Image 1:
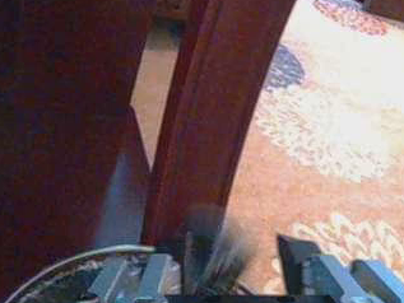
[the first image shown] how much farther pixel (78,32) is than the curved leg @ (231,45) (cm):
33.3
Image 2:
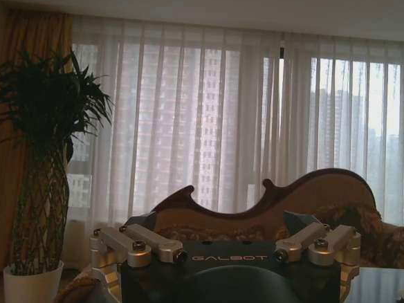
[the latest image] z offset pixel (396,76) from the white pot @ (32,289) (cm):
104.4
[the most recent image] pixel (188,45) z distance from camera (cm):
260.8
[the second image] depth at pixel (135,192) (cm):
251.2
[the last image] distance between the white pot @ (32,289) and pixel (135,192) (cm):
107.0
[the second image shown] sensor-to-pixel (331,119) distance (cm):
263.7
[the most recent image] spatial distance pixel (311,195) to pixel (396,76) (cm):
176.2
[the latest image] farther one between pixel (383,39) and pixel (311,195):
pixel (383,39)
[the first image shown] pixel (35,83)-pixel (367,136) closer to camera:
pixel (35,83)
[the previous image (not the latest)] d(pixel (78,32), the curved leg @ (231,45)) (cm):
39.6
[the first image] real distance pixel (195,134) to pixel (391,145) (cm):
85.4
